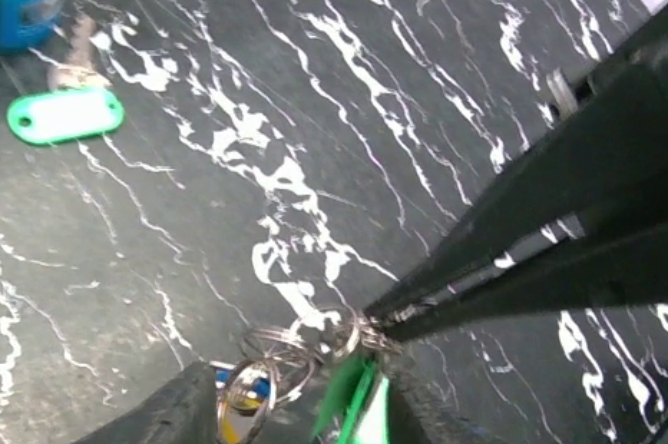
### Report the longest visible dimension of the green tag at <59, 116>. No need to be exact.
5 centimetres

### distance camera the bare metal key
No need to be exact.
28 centimetres

